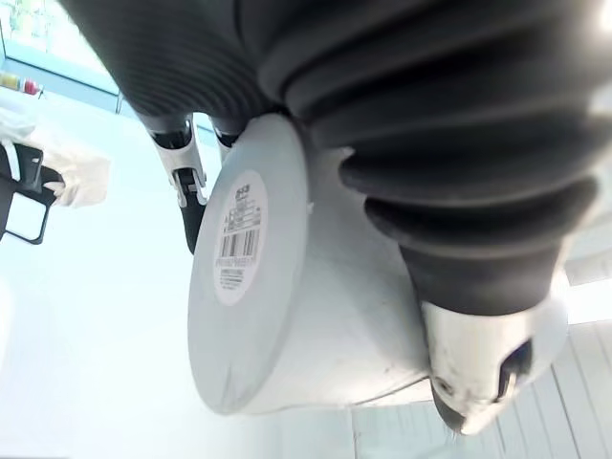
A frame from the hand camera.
Comparing point (373, 142) with point (544, 319), the nearer to the camera is point (373, 142).
Point (347, 182) sits 65 millimeters from the camera.
As the crow flies, point (248, 55) to point (373, 142) is 36 millimeters.
